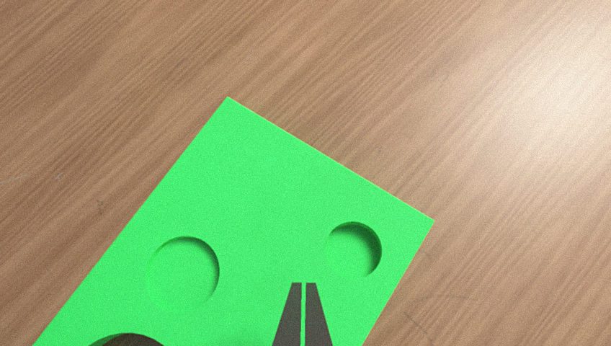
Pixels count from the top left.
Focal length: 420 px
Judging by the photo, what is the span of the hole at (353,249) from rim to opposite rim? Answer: 2 cm.
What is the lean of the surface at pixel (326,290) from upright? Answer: 90 deg.
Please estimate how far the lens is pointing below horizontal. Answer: 72 deg.
